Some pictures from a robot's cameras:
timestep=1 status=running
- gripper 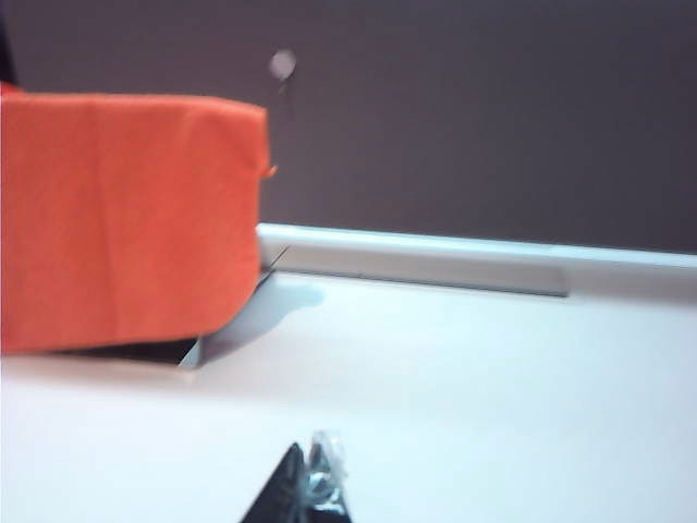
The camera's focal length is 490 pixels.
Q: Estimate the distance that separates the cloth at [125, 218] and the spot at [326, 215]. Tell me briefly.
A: Close to 0.343 meters.
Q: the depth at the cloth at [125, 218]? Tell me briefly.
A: It's roughly 0.427 meters from the lens.
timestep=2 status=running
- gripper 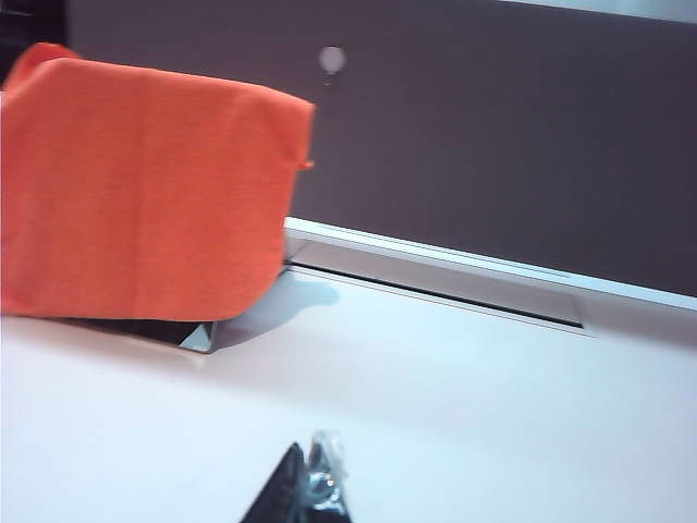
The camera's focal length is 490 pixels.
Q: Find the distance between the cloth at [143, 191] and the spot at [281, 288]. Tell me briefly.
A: Just about 0.199 meters.
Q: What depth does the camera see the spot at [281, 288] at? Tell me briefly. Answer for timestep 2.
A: The camera is 0.578 meters from the spot at [281, 288].
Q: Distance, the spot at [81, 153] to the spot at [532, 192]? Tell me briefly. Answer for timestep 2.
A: It comes to 0.525 meters.
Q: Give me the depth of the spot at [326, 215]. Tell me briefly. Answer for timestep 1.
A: It's 0.731 meters away.
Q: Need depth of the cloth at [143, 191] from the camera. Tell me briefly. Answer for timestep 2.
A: Roughly 0.433 meters.
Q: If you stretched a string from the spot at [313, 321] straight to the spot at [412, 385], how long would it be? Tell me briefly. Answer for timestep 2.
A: Around 0.132 meters.
